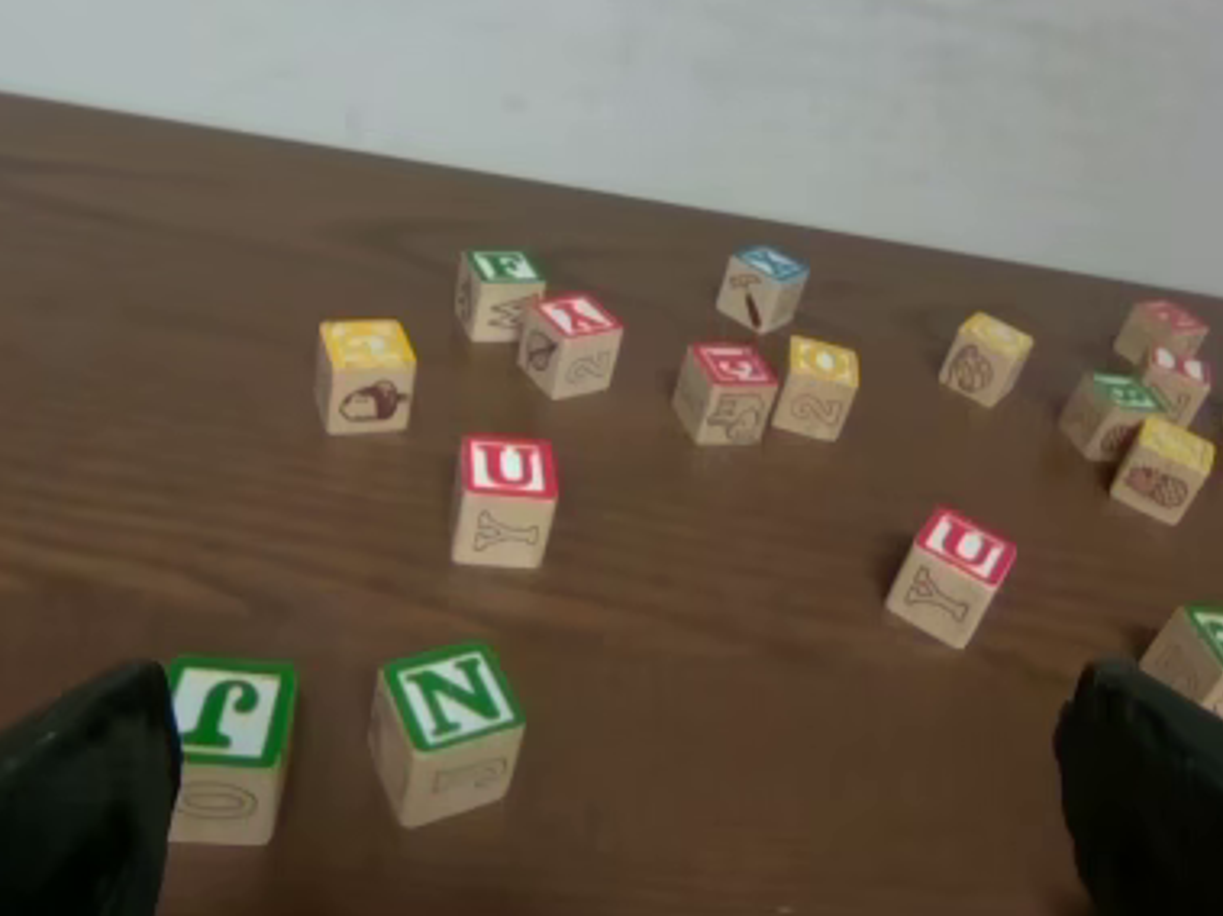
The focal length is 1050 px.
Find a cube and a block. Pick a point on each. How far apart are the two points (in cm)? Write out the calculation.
Cube: pixel (450, 717), depth ≈ 25.5 cm
Block: pixel (233, 691), depth ≈ 24.8 cm
Offset across the image ≈ 5.1 cm
Depth offset = 25.5 − 24.8 = 0.7 cm
Total distance = √(offset across the image² + depth offset²) = √(5.1² + 0.7²) = 5.1 cm
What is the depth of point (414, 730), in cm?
25.0
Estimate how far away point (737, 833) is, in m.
0.280
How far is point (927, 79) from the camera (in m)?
0.606
